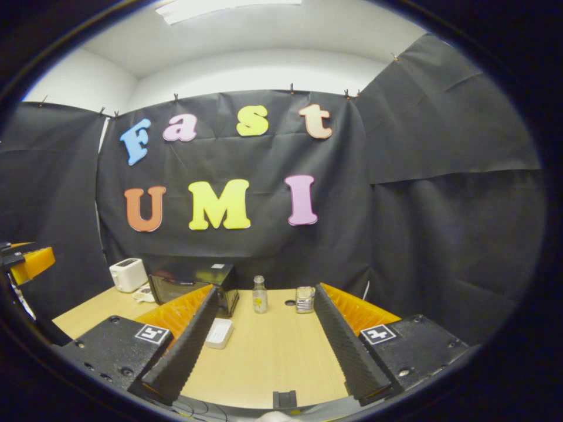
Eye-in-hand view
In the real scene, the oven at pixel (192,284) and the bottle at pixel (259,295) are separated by 26.0 centimetres, point to point.
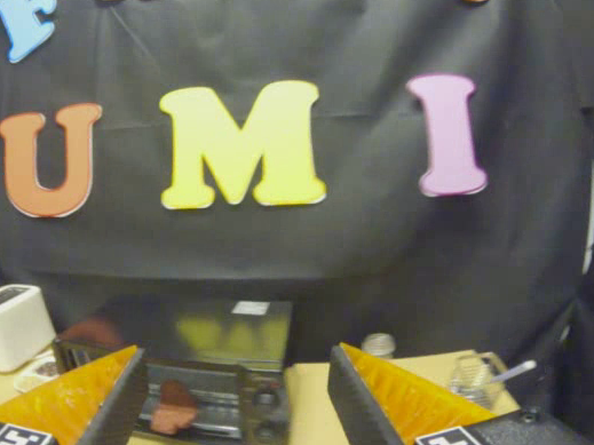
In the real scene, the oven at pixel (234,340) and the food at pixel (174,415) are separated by 18.3 centimetres, point to point.
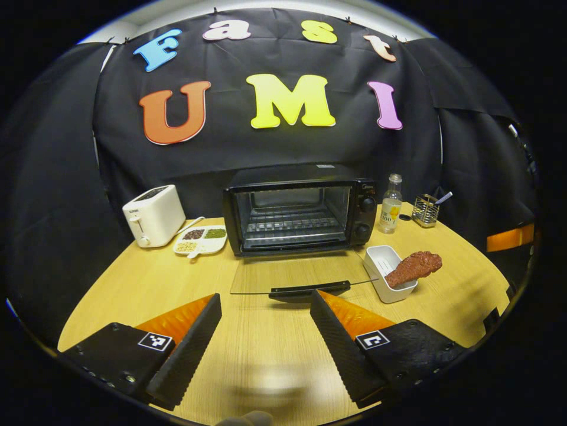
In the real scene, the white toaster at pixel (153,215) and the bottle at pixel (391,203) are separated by 67.4 centimetres, point to point.
